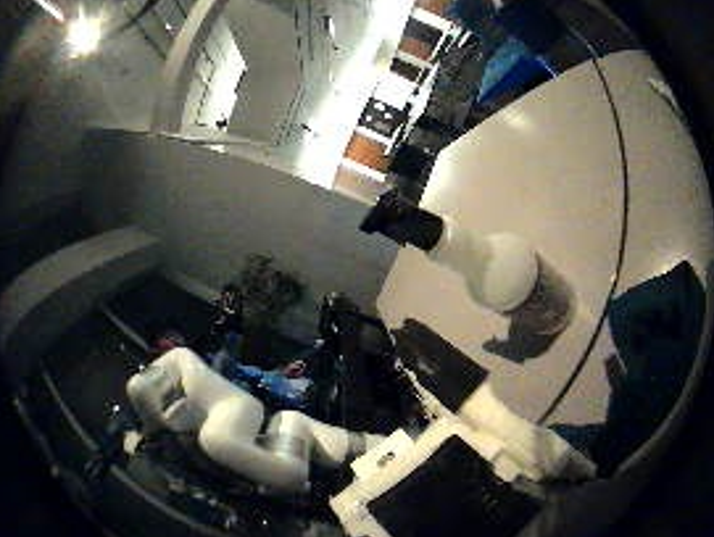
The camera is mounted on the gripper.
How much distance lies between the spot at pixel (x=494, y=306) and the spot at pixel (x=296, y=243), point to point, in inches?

The spot at pixel (x=296, y=243) lies at a distance from the spot at pixel (x=494, y=306) of about 81.9 inches.

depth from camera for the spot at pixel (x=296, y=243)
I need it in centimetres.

The estimated depth of the spot at pixel (x=296, y=243) from the camera is 207.3 centimetres.

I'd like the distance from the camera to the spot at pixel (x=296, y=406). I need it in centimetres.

The range from the camera to the spot at pixel (x=296, y=406) is 81.0 centimetres.

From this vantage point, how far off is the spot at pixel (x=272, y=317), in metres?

The camera is separated from the spot at pixel (x=272, y=317) by 2.295 metres.

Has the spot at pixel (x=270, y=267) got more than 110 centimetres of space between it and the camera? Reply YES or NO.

YES

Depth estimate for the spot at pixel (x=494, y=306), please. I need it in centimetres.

The spot at pixel (x=494, y=306) appears at a camera distance of 16.6 centimetres.

